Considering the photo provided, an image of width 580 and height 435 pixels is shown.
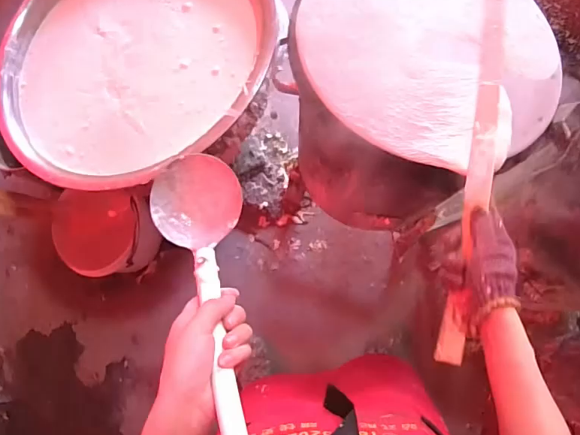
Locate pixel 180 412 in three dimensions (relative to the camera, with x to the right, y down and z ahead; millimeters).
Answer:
(-88, 145, 324)

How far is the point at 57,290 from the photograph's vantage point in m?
1.26

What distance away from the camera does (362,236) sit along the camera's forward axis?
4.367 feet

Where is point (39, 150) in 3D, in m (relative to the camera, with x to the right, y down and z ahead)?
(-0.432, -0.123, 0.705)

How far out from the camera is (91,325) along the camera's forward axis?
125.4 cm

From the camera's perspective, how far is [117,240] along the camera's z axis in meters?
1.08

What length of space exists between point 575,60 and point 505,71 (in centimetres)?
56.1

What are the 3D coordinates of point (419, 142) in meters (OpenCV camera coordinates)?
(0.152, -0.092, 0.536)

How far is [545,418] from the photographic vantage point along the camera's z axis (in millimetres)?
361

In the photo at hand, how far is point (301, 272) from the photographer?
129.4 cm

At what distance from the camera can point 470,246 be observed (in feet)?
1.57

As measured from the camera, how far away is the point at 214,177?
482 mm

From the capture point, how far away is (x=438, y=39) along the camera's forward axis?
0.55 m
